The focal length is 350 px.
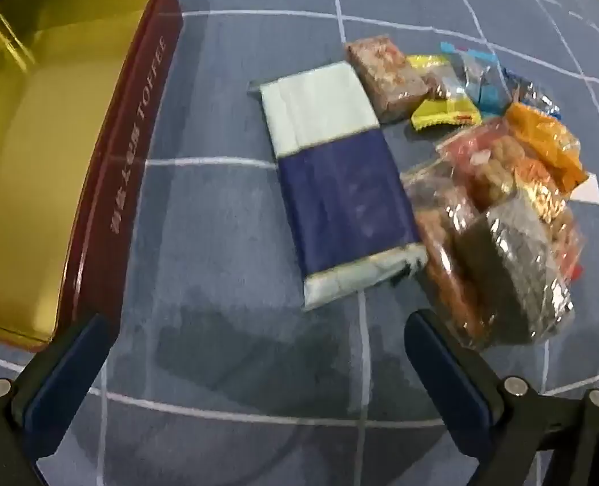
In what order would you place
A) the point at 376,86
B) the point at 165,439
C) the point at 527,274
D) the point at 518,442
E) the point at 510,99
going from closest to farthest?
the point at 518,442 → the point at 527,274 → the point at 165,439 → the point at 376,86 → the point at 510,99

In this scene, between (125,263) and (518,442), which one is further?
(125,263)

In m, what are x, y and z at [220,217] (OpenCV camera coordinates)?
(-0.039, -0.013, 0.169)

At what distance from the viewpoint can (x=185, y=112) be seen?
18.4cm

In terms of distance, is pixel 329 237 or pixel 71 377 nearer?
pixel 71 377

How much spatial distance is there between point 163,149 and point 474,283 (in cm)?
17.3

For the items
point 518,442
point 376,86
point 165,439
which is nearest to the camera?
point 518,442

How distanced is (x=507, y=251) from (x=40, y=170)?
0.806ft

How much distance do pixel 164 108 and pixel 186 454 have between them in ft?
0.617

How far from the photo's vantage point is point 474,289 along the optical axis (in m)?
0.152

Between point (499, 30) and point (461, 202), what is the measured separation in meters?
0.198

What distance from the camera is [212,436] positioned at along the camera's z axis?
143 millimetres

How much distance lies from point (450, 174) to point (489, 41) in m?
0.154

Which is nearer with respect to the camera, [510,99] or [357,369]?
[357,369]

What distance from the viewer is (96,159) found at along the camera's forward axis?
122 millimetres

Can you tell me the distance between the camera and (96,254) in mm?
127

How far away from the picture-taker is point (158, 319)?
0.155m

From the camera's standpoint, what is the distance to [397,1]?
0.737 ft

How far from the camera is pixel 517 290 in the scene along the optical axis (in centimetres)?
11.8

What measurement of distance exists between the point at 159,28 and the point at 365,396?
22.4 cm

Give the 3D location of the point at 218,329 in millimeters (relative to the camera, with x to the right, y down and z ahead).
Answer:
(-36, 41, 156)

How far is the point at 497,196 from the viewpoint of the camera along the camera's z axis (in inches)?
5.98

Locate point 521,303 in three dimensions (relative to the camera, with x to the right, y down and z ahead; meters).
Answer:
(0.087, 0.025, 0.117)
